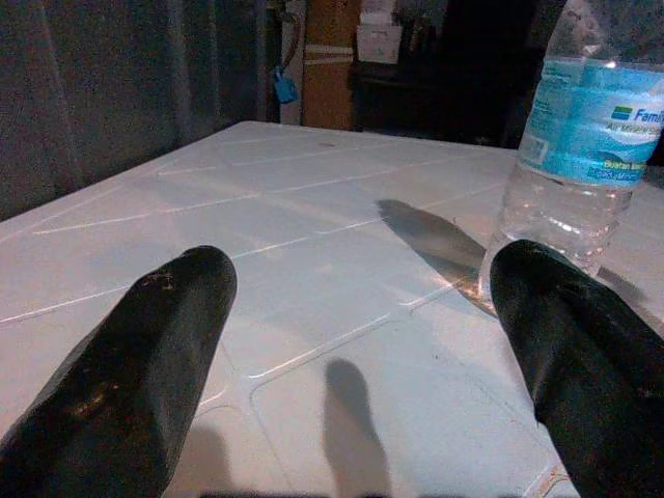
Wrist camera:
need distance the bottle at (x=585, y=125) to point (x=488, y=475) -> ~15.7 cm
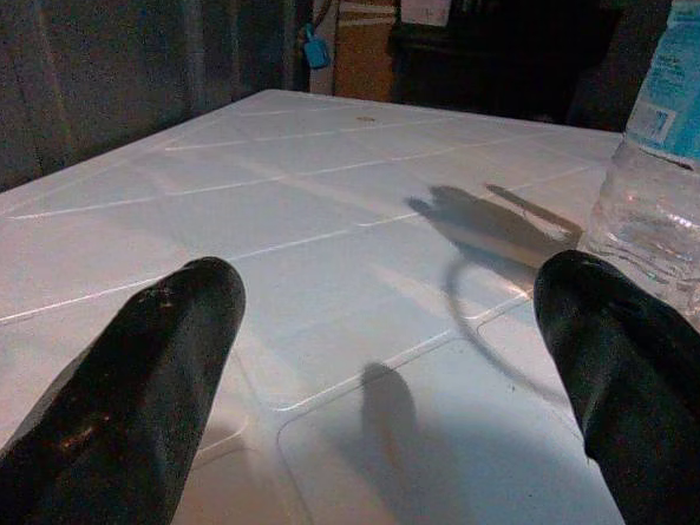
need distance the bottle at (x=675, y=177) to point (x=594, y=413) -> ~15.0 cm
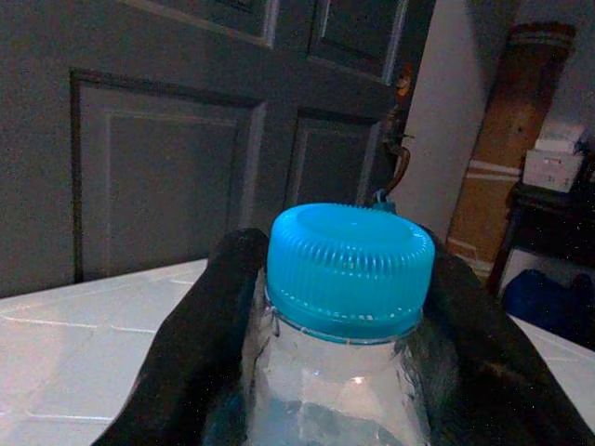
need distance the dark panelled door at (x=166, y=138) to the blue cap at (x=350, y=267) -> ~45.5 cm
